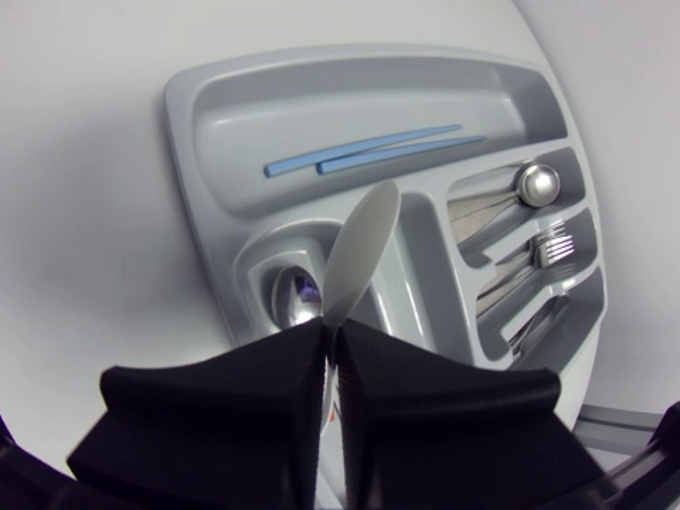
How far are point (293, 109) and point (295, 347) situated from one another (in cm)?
15.7

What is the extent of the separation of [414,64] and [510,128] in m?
0.175

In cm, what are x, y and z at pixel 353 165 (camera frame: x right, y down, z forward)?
(0.8, -5.5, 19.3)

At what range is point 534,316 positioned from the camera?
0.896ft

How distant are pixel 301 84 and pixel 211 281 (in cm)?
11.9

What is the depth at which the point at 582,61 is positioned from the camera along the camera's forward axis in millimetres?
358

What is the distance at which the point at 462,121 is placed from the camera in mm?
255

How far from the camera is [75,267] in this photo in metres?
0.124

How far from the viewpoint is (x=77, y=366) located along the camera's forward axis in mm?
119

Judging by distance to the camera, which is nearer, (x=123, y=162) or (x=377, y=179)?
(x=123, y=162)

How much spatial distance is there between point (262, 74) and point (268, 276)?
107 mm

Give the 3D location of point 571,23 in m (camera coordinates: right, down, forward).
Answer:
(0.404, -0.390, 0.333)

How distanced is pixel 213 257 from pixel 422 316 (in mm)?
133

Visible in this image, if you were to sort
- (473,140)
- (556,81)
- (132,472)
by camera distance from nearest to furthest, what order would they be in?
(132,472), (473,140), (556,81)

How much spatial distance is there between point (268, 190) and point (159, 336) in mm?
99

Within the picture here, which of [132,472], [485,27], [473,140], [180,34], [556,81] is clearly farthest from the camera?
[556,81]

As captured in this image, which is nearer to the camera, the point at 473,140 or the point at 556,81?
the point at 473,140

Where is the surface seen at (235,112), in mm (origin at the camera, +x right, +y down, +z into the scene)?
(-59, -80, 163)

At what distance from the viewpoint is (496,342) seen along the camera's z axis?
201mm

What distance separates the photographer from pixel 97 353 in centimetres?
12.6

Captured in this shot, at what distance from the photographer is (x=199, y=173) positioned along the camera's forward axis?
128 mm

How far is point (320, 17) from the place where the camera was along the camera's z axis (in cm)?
19.9

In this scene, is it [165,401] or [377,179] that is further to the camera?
[377,179]
